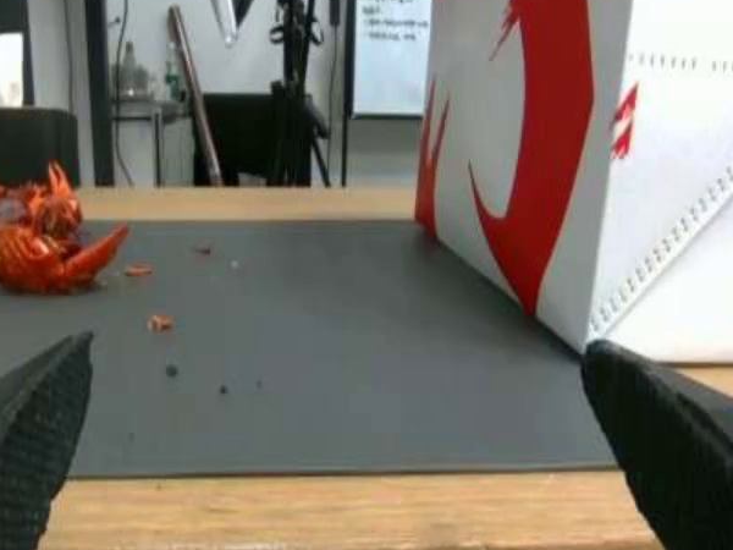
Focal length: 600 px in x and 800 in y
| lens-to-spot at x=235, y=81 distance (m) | 2.692 |
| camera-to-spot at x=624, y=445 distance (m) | 0.115 |
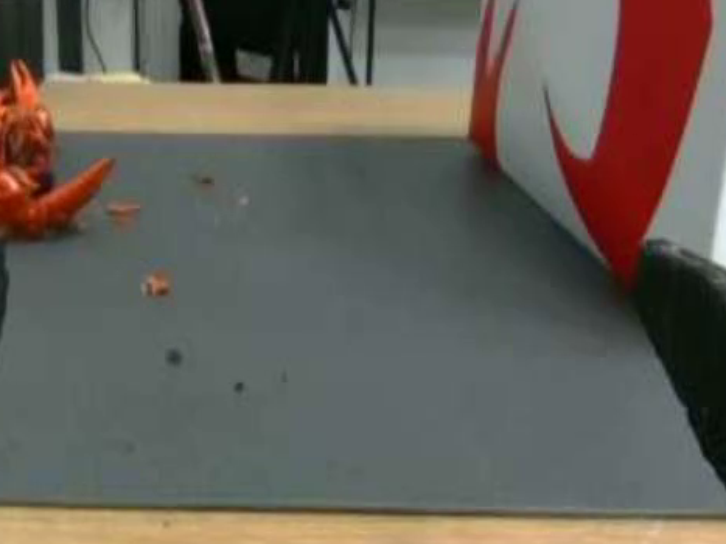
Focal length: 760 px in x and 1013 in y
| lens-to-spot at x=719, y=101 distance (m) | 0.266 |
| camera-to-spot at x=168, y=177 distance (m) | 0.447 |
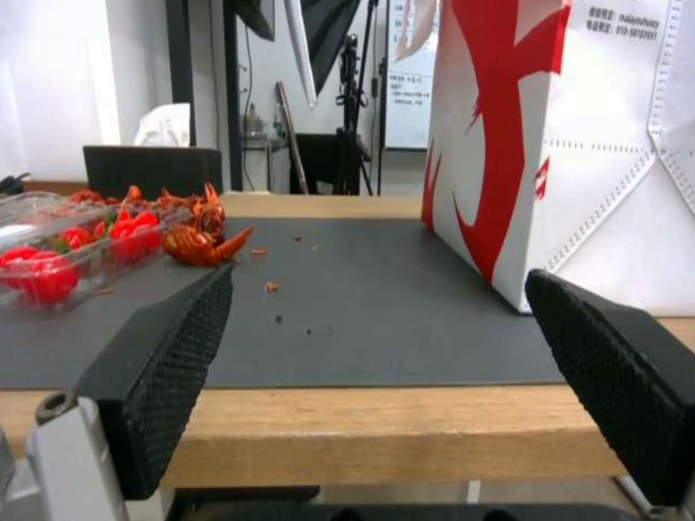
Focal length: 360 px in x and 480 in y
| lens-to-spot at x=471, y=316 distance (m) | 0.265 |
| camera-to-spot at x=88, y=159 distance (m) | 0.668 |
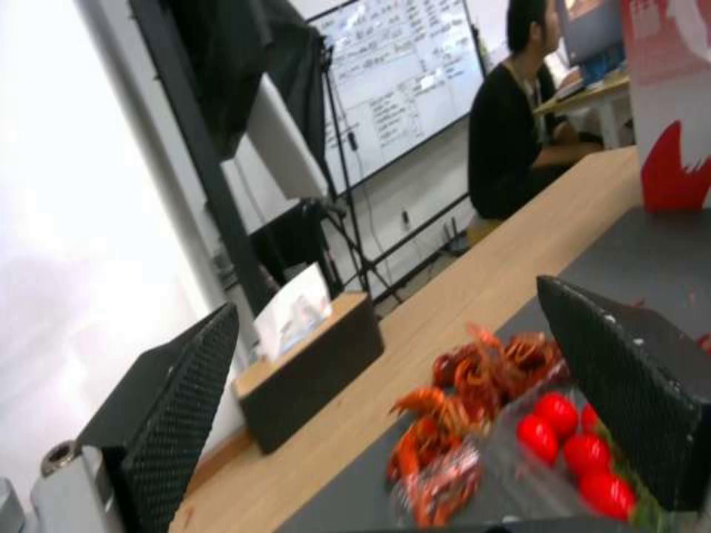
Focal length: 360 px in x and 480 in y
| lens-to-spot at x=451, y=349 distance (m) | 0.495 |
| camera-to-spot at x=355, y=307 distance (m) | 0.551 |
